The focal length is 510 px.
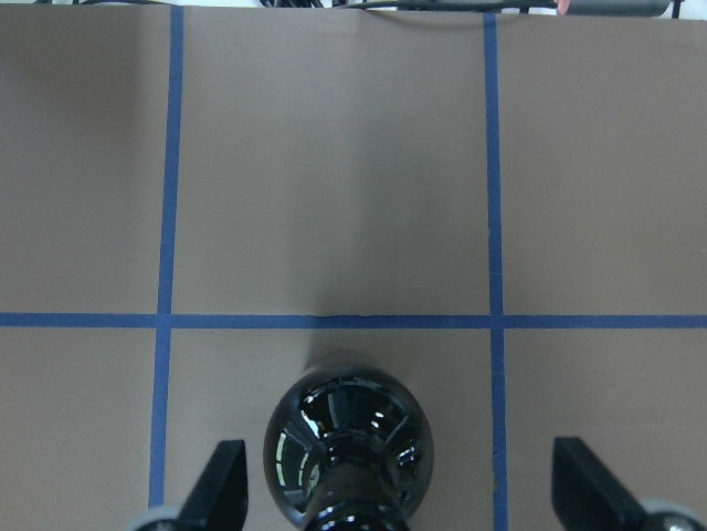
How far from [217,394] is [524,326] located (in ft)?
0.743

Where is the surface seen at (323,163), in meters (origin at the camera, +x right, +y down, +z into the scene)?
(-0.026, -0.075, 0.381)

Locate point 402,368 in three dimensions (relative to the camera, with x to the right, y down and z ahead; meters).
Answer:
(0.032, 0.075, 0.368)

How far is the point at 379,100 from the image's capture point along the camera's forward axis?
38.7cm

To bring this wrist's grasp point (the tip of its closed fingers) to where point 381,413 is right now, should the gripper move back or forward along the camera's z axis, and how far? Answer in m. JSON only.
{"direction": "forward", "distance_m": 0.047}

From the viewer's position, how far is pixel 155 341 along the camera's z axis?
1.189ft

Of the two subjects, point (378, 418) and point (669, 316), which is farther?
point (669, 316)

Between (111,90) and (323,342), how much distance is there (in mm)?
244

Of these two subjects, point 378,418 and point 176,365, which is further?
point 176,365

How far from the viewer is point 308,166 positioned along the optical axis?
380 mm

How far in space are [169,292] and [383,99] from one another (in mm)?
213

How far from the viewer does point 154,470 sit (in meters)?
0.353

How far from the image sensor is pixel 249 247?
37.2cm

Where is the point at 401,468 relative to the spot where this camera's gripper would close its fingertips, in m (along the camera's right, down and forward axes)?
(0.006, 0.025, 0.048)

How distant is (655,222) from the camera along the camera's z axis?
387 mm

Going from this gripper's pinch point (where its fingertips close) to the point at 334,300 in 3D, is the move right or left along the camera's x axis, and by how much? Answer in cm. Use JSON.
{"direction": "left", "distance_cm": 2.9}

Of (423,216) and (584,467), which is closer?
(584,467)

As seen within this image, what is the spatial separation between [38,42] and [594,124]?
42.6 cm

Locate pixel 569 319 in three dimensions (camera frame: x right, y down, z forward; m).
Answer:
(0.156, 0.040, 0.377)

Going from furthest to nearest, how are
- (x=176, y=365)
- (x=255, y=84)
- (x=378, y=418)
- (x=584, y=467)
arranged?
(x=255, y=84)
(x=176, y=365)
(x=378, y=418)
(x=584, y=467)

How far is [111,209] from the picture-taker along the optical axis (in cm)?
37.0

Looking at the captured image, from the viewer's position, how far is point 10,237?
36.5 cm

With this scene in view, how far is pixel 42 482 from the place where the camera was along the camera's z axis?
34.9 centimetres

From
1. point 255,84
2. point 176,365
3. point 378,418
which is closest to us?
point 378,418

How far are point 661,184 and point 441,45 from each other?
199 mm

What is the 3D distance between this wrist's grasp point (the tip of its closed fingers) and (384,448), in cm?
3.5

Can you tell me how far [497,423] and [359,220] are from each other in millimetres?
177
